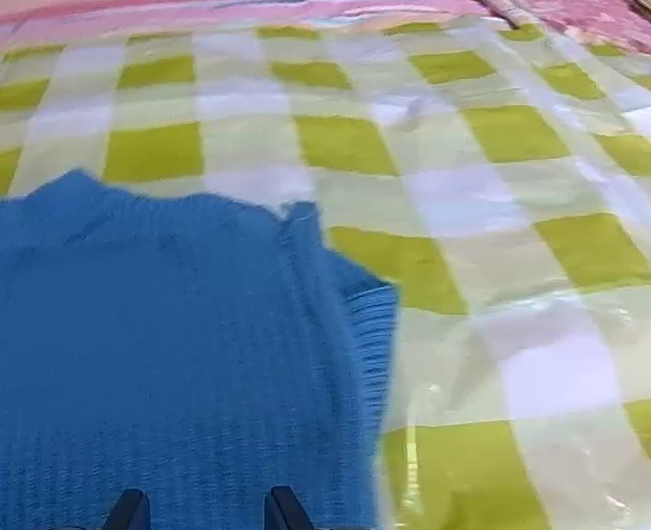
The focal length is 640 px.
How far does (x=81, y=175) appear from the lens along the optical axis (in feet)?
1.01

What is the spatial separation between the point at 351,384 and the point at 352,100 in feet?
0.86

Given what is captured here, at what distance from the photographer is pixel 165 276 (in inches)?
9.93

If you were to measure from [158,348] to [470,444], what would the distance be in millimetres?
118

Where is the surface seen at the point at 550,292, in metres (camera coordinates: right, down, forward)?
(0.105, 0.010, 0.287)

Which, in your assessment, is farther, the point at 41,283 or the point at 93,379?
the point at 41,283

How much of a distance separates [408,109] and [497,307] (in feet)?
0.61

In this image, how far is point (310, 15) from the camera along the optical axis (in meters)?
0.59

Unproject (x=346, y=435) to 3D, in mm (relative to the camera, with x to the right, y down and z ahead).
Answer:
(7, 51, 189)

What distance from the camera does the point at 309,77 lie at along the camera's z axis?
0.46m

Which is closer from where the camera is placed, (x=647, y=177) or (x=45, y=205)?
(x=45, y=205)

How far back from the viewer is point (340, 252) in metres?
0.30

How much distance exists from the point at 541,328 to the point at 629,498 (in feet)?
0.28

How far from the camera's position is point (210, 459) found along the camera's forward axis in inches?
7.21

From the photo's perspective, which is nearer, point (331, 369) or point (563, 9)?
point (331, 369)

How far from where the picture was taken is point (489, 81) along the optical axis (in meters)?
0.45

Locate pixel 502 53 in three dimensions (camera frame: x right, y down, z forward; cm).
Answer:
(15.0, -17.5, 49.8)

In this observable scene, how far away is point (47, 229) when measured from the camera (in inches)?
10.90

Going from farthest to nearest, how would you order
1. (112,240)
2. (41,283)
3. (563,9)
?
1. (563,9)
2. (112,240)
3. (41,283)

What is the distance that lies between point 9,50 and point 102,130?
23.4cm

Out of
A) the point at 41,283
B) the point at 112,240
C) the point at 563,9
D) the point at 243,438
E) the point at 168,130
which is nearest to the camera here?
the point at 243,438

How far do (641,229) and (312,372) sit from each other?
230mm

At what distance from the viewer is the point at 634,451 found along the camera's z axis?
0.747 feet
